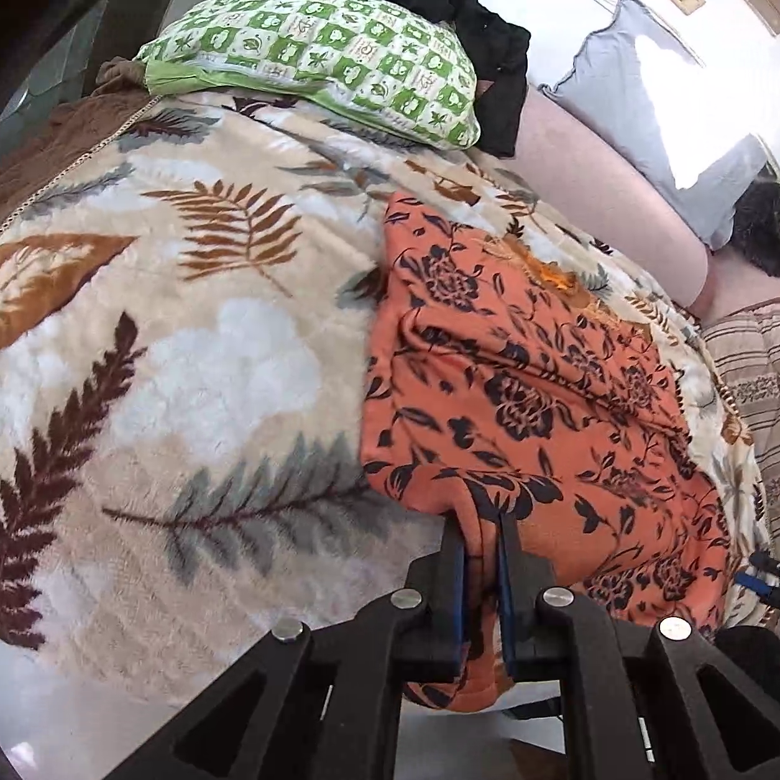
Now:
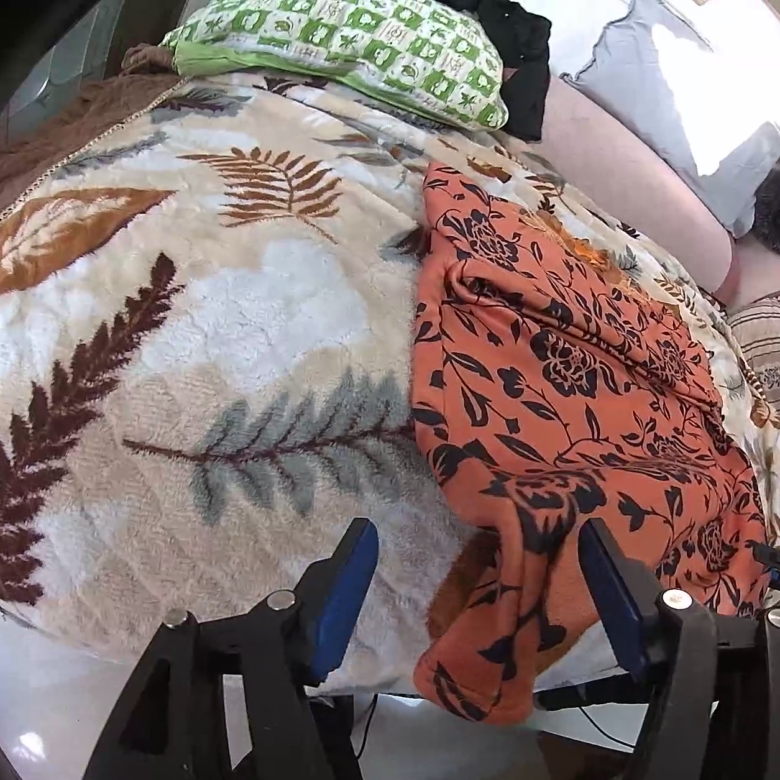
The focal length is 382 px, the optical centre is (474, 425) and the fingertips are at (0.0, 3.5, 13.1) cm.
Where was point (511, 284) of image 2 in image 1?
[465, 330]
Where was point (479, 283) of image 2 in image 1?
[432, 330]
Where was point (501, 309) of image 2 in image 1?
[454, 357]
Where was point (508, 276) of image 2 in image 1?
[463, 320]
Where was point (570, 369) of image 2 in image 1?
[525, 411]
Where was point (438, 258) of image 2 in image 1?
[392, 306]
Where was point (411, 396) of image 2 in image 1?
[360, 457]
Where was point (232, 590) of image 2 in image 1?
[208, 639]
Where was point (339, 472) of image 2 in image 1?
[295, 534]
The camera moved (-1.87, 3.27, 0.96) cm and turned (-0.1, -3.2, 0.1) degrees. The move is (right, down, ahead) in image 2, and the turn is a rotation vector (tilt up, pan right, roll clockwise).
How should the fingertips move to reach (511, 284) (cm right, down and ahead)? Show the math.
In image 1: (465, 330)
Lens distortion: too large to triangulate
Depth by eye ~ 26.7 cm
Right of the camera ~ 2.7 cm
Down from the camera ~ -10.4 cm
From the fingertips = (right, down, depth) - fingertips = (2.7, -10.4, 26.7) - (0.0, 3.5, 13.1) = (2.7, -13.9, 13.6) cm
If I closed now, would that point be between the fingertips? no
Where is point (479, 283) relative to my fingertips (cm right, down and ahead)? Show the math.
In image 1: (432, 330)
Lens distortion: too large to triangulate
Depth by eye ~ 26.2 cm
Right of the camera ~ 0.3 cm
Down from the camera ~ -10.2 cm
From the fingertips = (right, down, depth) - fingertips = (0.3, -10.2, 26.2) - (0.0, 3.5, 13.1) = (0.3, -13.7, 13.1) cm
If I closed now, would that point be between the fingertips? no
